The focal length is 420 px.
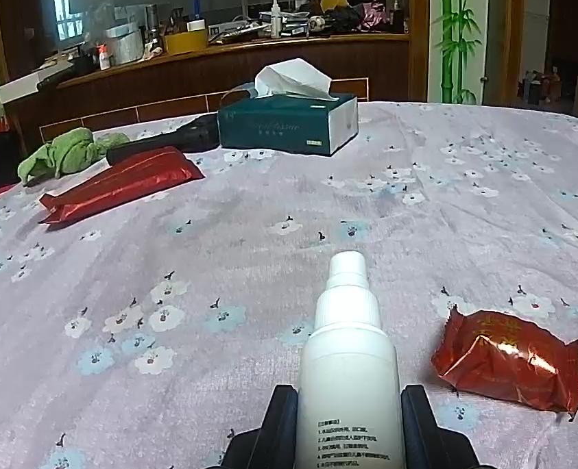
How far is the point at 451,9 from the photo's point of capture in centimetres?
99.9

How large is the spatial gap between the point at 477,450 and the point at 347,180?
0.281 m

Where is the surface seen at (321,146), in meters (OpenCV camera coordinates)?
(0.033, -0.095, 0.443)

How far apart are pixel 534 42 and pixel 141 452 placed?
4.979m

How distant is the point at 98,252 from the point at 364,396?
0.937ft

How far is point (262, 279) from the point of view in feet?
0.869

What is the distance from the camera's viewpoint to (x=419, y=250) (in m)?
0.275

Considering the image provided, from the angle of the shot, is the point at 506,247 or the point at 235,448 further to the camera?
the point at 506,247

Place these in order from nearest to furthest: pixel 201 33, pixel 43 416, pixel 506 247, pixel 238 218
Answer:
pixel 43 416, pixel 506 247, pixel 238 218, pixel 201 33

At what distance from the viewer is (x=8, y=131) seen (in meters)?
1.080

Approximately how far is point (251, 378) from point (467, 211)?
22.1 centimetres

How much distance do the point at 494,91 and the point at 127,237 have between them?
1077 millimetres

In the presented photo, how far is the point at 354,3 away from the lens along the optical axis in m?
0.989

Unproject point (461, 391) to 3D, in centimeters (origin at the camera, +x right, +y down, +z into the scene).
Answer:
(7.8, 7.2, 17.2)

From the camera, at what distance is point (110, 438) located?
17.0 cm

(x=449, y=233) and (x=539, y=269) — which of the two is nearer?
(x=539, y=269)

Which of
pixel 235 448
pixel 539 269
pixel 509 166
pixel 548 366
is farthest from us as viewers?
pixel 509 166

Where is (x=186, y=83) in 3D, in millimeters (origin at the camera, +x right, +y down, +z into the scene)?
(-265, -383, 1002)

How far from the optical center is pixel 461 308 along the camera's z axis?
22.1 cm

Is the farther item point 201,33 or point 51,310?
point 201,33

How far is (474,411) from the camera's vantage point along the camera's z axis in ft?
0.529

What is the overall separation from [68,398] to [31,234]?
0.247 metres

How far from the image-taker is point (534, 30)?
3.640 meters
